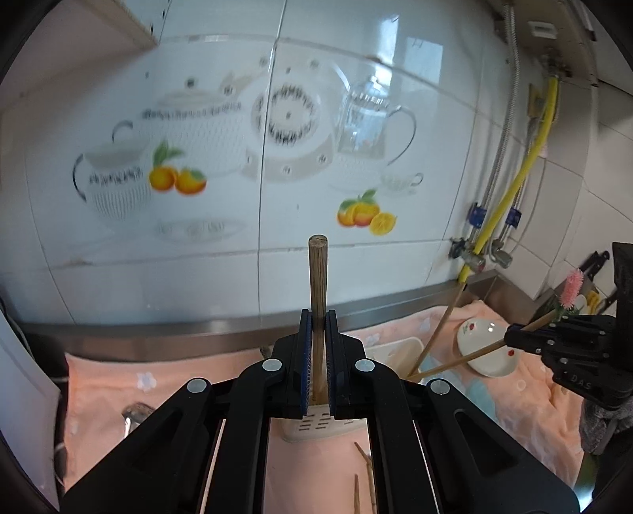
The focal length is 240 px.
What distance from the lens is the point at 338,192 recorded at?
11.57 inches

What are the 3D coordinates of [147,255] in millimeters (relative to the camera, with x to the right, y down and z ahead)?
(-207, -1, 242)

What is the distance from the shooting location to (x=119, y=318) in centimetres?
26.4

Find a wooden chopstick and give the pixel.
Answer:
(317, 285)

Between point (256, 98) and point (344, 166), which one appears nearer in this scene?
point (256, 98)

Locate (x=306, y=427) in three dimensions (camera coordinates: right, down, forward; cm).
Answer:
(-1.6, 21.6, 25.1)

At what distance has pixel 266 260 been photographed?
0.308 metres

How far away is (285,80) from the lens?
0.202 metres

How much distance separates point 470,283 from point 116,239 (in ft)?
2.242

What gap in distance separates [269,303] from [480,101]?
1.594ft

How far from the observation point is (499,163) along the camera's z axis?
0.312m

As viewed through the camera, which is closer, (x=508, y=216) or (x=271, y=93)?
(x=271, y=93)

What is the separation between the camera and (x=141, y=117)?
164mm

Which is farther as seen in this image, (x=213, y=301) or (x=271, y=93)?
(x=213, y=301)

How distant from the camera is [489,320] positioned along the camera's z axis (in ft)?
1.652

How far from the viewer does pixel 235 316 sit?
1.108ft

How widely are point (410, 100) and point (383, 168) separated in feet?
0.343

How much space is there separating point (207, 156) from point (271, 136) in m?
0.070
